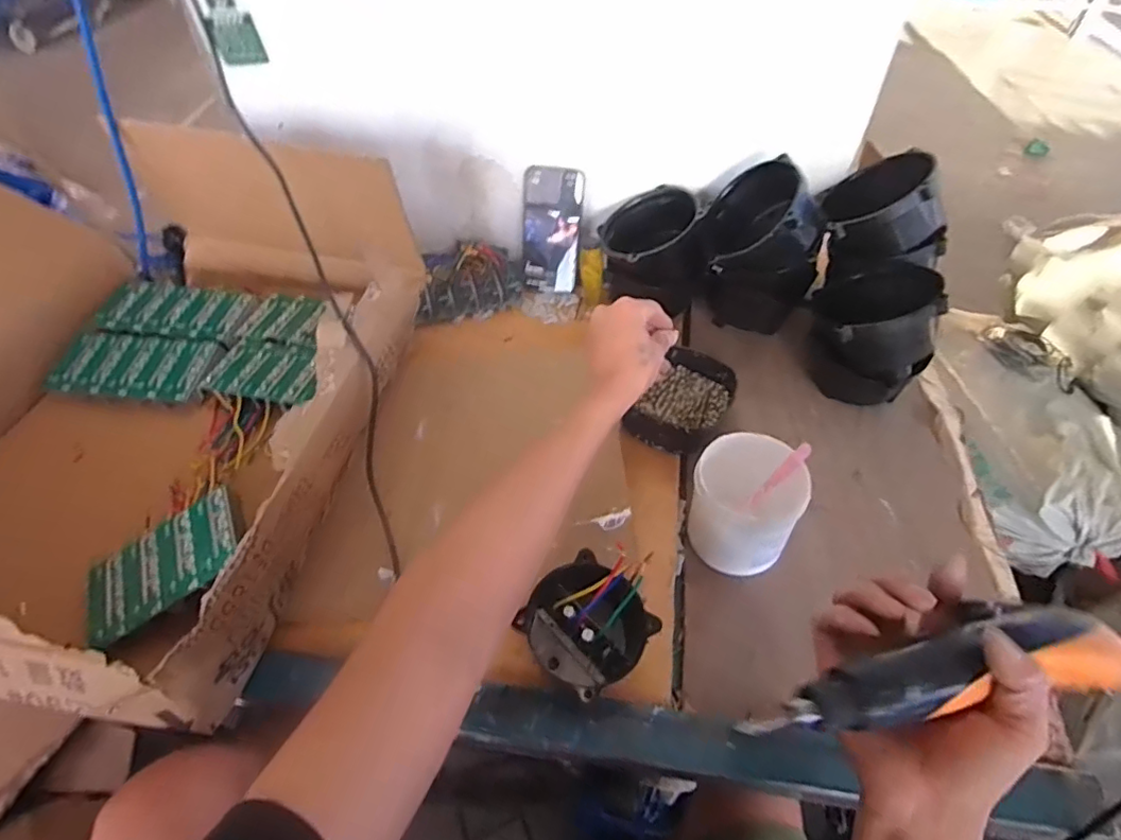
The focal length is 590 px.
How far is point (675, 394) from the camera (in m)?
0.65
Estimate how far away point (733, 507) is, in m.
0.51
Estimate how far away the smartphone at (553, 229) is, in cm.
80.8
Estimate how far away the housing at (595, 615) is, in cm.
49.2
